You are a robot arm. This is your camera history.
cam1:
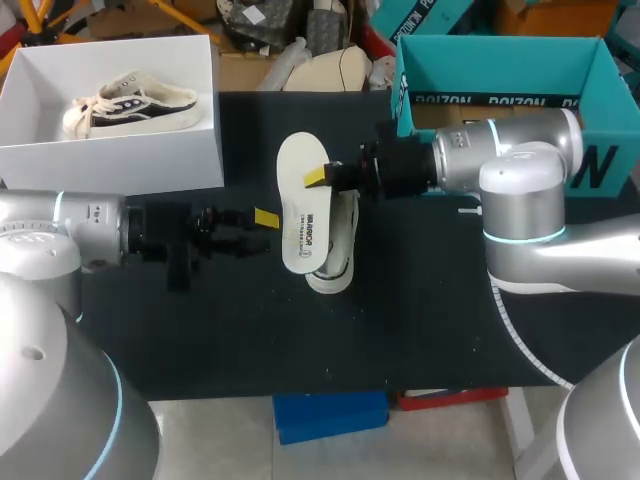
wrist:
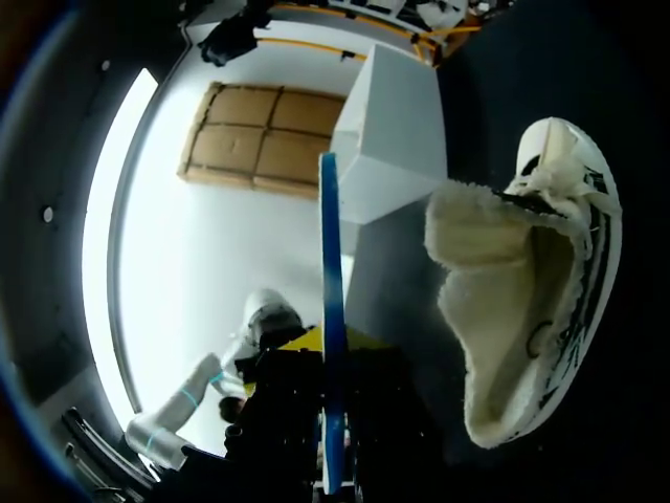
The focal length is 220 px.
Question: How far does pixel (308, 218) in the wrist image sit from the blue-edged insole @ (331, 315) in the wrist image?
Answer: Approximately 1413 mm.

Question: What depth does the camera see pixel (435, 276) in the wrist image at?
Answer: Approximately 286 mm.

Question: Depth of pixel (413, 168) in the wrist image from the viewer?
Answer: Approximately 277 mm.

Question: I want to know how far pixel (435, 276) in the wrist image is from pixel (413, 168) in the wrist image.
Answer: Approximately 151 mm.

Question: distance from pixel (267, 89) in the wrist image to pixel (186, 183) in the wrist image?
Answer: Approximately 913 mm.

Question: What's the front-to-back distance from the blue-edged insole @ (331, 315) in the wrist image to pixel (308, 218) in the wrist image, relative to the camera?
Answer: Approximately 1385 mm.

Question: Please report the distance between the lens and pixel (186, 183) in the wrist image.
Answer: Approximately 1340 mm.

